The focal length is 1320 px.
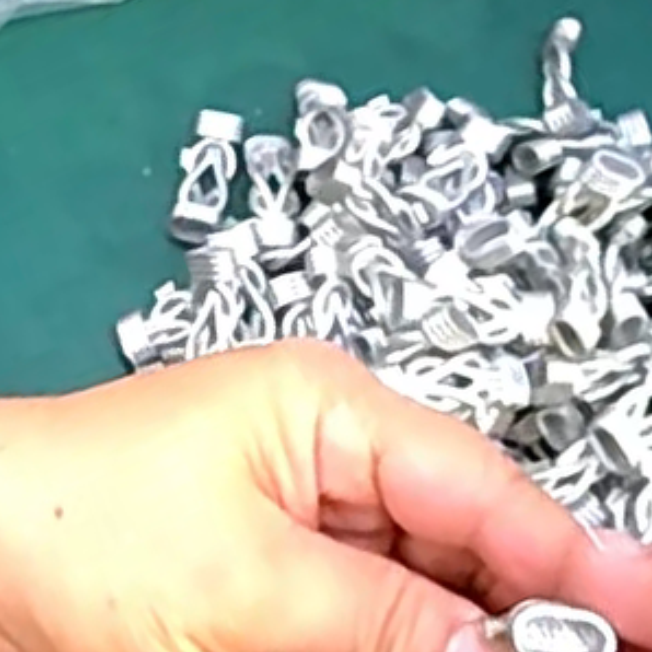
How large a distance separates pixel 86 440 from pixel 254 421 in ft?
0.10

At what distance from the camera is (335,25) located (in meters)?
0.43

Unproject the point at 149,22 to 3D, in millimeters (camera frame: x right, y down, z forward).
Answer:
(-58, -100, 426)

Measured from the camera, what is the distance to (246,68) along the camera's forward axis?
42.2 centimetres

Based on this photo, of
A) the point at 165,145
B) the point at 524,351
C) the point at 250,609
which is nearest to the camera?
the point at 250,609

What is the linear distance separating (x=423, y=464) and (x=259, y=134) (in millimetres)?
198

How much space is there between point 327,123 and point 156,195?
0.185 feet

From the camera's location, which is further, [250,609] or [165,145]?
[165,145]

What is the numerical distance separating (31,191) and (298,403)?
0.19 meters

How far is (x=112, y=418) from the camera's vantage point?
23.2 centimetres

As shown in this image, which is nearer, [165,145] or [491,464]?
[491,464]

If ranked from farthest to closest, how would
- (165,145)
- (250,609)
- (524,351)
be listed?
1. (165,145)
2. (524,351)
3. (250,609)

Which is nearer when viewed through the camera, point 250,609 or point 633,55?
point 250,609

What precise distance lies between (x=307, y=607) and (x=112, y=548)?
3.4 centimetres

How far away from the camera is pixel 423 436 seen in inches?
9.20

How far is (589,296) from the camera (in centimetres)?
35.5

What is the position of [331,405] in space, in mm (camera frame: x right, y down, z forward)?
(1, 14, 235)

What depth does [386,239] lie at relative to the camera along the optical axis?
37.9cm

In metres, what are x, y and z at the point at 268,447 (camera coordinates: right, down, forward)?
(-0.010, 0.021, 0.229)

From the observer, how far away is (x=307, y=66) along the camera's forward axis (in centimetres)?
42.6

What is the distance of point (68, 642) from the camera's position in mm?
221

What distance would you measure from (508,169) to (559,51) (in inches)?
1.92

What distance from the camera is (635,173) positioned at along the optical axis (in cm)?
36.9
